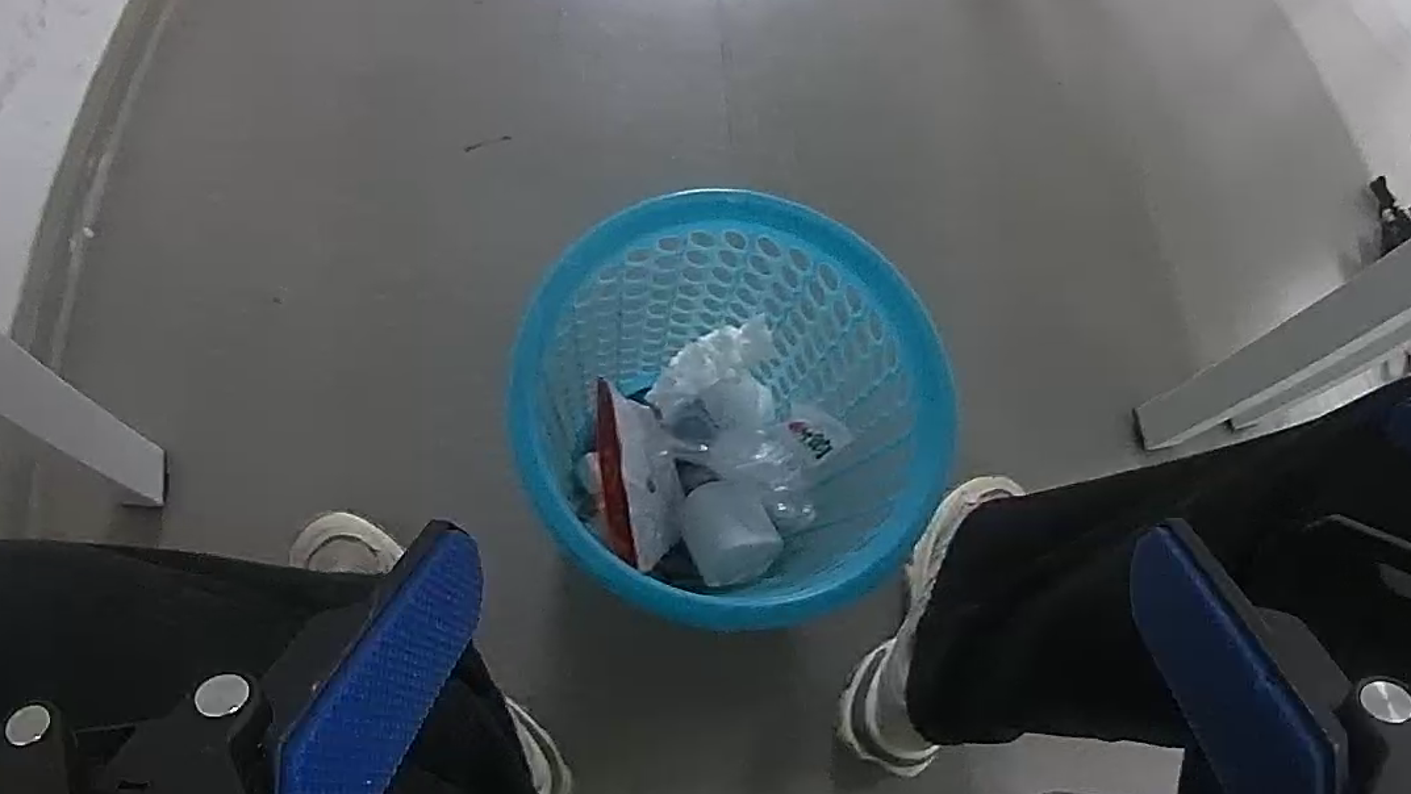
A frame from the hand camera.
What's the camera depth reading for the blue basket?
(a) 21.9 inches
(b) 46.5 inches
Answer:
a
Set the gripper width for the blue basket: how wide is it?
(a) 10.4 inches
(b) 28.3 inches
(c) 46.6 inches
(d) 17.2 inches
Answer:
a
